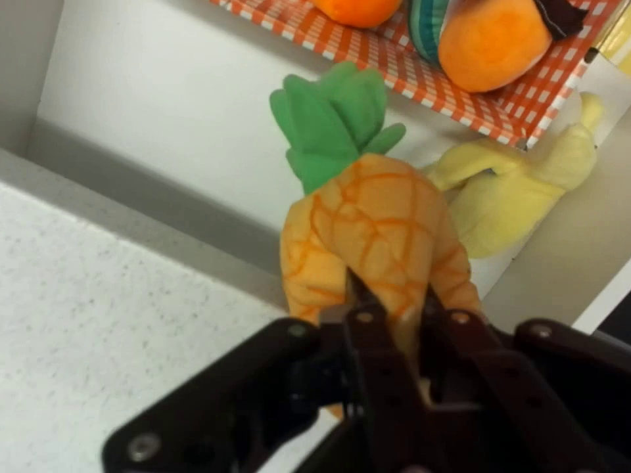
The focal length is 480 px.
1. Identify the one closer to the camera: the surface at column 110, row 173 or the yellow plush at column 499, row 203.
It looks like the yellow plush at column 499, row 203 is nearer.
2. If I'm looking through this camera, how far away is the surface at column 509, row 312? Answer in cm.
Maybe 34.6 cm.
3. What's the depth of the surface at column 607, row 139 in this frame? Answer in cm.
32.5 cm from the camera.
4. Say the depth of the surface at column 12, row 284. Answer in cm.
Its depth is about 21.4 cm.
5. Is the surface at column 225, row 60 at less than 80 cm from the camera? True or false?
True
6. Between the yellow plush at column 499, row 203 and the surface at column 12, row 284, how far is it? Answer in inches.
It comes to 10.6 in.
